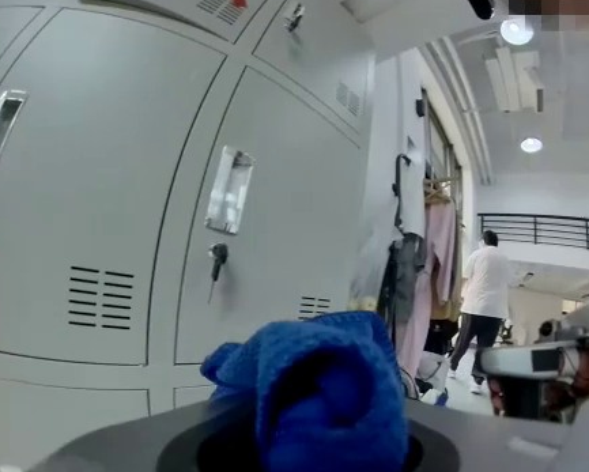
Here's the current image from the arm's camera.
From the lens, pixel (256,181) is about 0.277 meters away.
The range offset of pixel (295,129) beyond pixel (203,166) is 0.090 meters.
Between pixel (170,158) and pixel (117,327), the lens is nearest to pixel (117,327).
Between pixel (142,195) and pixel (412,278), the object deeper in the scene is pixel (412,278).
